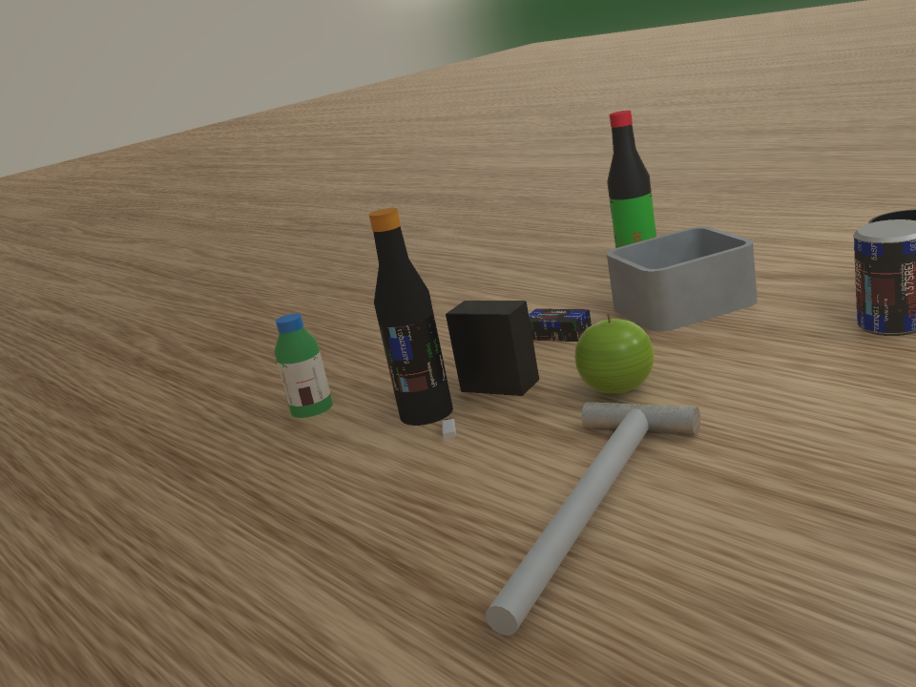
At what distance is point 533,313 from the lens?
1211 millimetres

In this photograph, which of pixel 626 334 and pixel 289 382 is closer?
pixel 626 334

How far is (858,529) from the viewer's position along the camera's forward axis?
70.2cm

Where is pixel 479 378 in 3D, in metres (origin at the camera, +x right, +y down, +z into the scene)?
(0.024, 0.039, 1.061)

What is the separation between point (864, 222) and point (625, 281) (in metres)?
0.462

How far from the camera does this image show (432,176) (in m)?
2.457

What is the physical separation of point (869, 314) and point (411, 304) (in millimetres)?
494

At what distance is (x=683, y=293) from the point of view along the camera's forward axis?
1.131 metres

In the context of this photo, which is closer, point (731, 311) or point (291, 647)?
point (291, 647)

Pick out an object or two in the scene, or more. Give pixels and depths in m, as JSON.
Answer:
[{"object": "hammer", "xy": [584, 500], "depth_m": 0.767}, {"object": "bottle", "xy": [629, 186], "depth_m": 1.312}]

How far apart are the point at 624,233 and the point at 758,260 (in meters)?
0.191

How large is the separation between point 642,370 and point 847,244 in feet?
1.732

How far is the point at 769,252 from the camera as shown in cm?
135.1

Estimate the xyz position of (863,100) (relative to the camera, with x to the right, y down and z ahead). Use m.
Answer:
(1.004, -0.602, 2.327)

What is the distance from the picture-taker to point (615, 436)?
0.856 metres

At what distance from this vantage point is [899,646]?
0.582 m

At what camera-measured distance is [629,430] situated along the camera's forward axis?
0.864m

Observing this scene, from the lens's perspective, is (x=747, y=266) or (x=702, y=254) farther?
(x=702, y=254)
